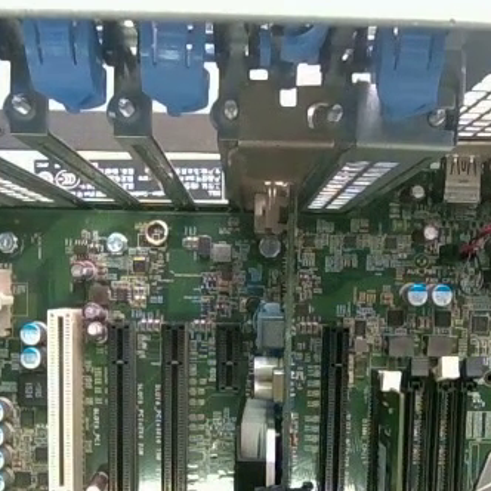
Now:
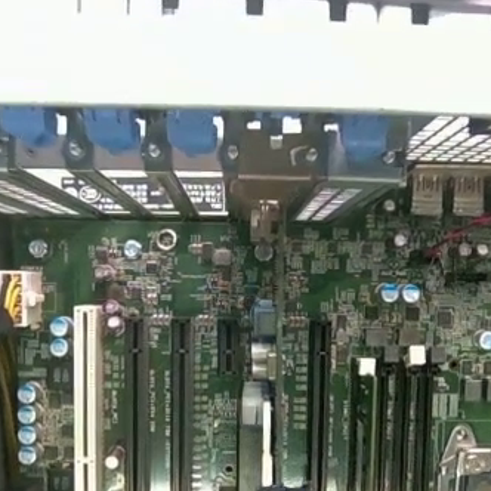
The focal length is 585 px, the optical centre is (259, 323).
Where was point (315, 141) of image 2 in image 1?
[340, 95]
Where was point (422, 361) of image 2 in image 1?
[455, 374]
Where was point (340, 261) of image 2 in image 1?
[359, 257]
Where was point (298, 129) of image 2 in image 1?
[317, 80]
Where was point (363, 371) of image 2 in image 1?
[386, 387]
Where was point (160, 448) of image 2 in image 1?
[150, 474]
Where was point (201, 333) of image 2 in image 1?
[197, 341]
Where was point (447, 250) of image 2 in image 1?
[484, 245]
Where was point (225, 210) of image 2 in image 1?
[225, 198]
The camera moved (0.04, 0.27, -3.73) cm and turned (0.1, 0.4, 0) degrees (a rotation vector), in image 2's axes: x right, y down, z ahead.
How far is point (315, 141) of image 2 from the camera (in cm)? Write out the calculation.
Match in image 1: (340, 95)
Lens distortion: small
Without the rotation = (340, 95) rotated by (-0.1, -0.4, 0) degrees = (336, 96)
Parallax in y = 96 - 141 = -45 px
Pixels from centre = 96 - 323 = -227 px
Depth = (focal length * move down - pixels from centre * move ahead) / parallax = (585 * 0.27 - (-227) * (-3.73)) / (-45) = (157.95 - 846.71) / (-45) = -688.76 / (-45) = 15.3 cm
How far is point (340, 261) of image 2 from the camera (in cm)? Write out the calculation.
Match in image 1: (359, 257)
Lens distortion: small
Without the rotation = (359, 257) rotated by (-0.1, -0.4, 0) degrees = (355, 258)
Parallax in x = 355 - 340 = 15 px
Pixels from centre = 355 - 259 = 96 px
Depth = (focal length * move right - pixels from centre * move ahead) / parallax = (585 * 0.04 - 96 * (-3.73)) / 15 = (23.4 - (-358.08)) / 15 = 381.48 / 15 = 25.4 cm
